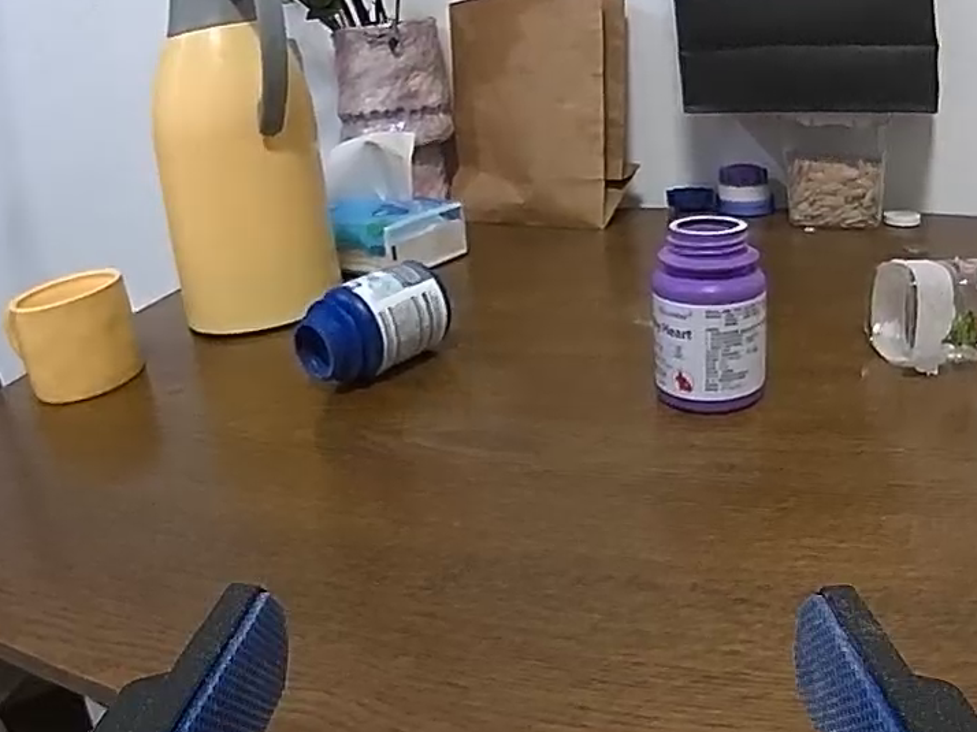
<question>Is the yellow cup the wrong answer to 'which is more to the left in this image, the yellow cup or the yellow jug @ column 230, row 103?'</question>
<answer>No.</answer>
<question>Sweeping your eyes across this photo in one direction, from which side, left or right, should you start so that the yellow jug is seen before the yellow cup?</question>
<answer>Right.</answer>
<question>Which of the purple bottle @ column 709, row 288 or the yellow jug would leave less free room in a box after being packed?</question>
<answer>The yellow jug.</answer>
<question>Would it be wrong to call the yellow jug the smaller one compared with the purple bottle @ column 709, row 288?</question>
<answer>Yes.</answer>
